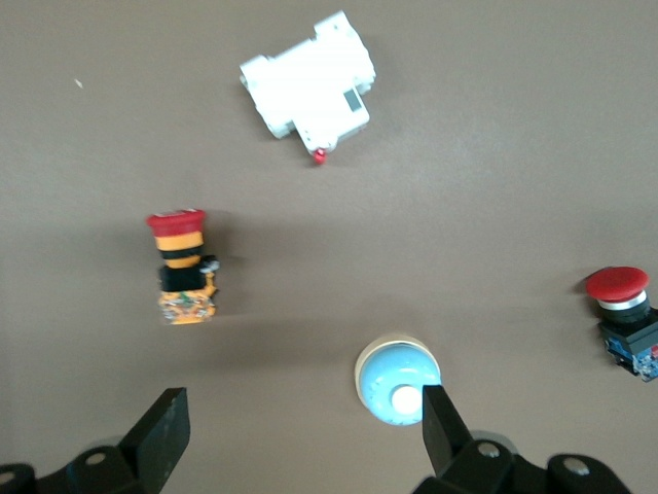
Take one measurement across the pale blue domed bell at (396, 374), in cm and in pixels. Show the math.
Real span: about 6.4 cm
Edge pixels: (375, 416), (416, 339)
Apparent span = sqrt((416 - 375)^2 + (416 - 339)^2) = 87 px
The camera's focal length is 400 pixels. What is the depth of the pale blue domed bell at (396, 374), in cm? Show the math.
Distance = focal length * real span / apparent span = 400 * 6.4 / 87 = 29.4 cm
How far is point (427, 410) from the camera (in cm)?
13.8
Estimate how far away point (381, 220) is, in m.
0.296
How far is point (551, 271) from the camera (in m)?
0.302
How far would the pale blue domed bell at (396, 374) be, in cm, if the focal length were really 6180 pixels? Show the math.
Distance = focal length * real span / apparent span = 6180 * 6.4 / 87 = 454.6 cm
